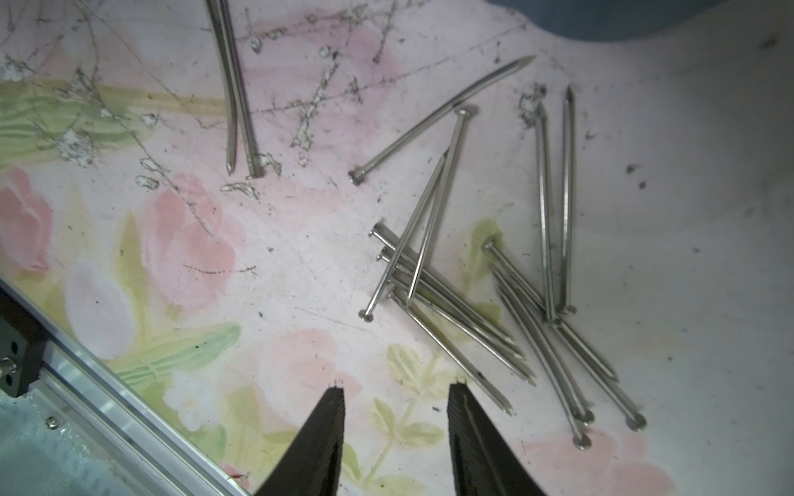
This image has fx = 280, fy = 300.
the nail at column 357, row 174 sideways distance from gripper - 1.6 cm to the left.
jaw tips to the nail at column 357, row 174 forward along the approach axis - 5.1 cm.
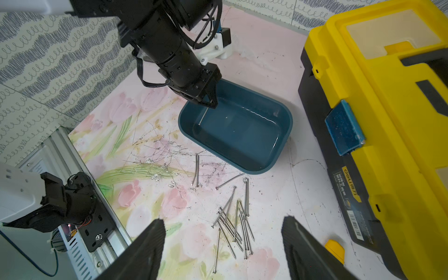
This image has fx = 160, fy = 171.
the nail at column 231, row 248 sideways distance from gripper - 1.7 cm to the right.
jaw tips to the nail at column 231, row 248 forward along the approach axis - 12.9 cm.
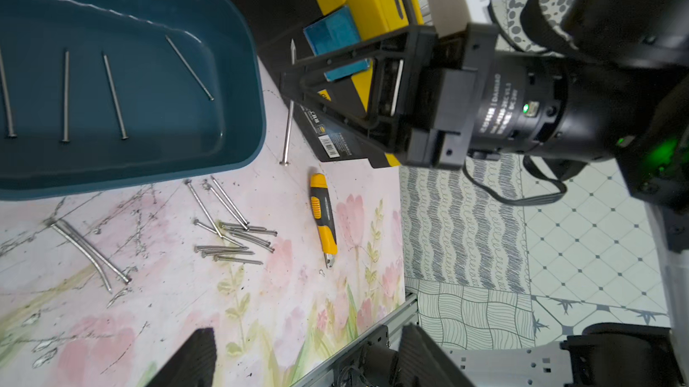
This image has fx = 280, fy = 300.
the yellow-and-black utility knife at column 319, row 195 sideways distance from gripper - 2.0 cm to the right.
jaw tips to the yellow-and-black utility knife at column 319, row 195 forward along the approach axis - 33.7 cm.
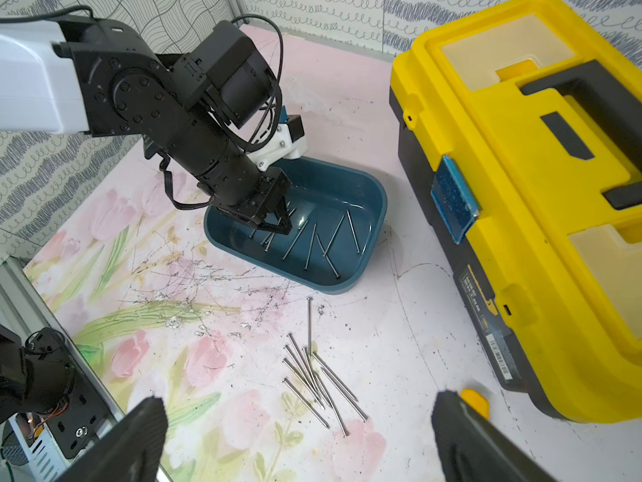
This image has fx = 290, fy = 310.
the yellow-lidded black toolbox at column 560, row 165 sideways distance from gripper - 20.0 cm to the right.
jaw tips to the yellow-lidded black toolbox at column 560, row 165 forward along the approach axis - 16.3 cm.
